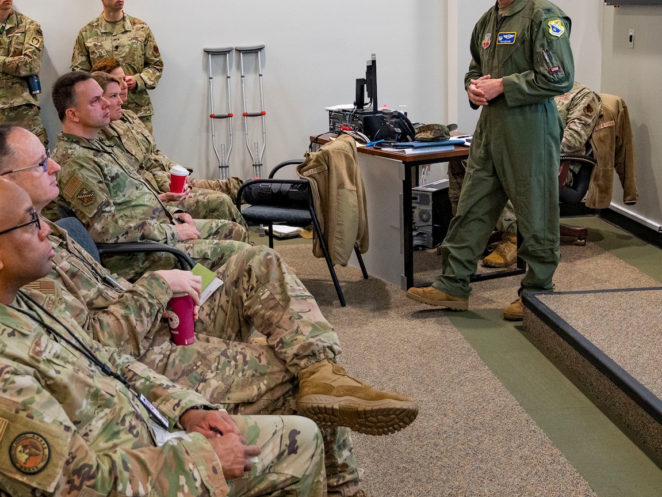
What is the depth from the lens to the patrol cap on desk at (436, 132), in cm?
458.6
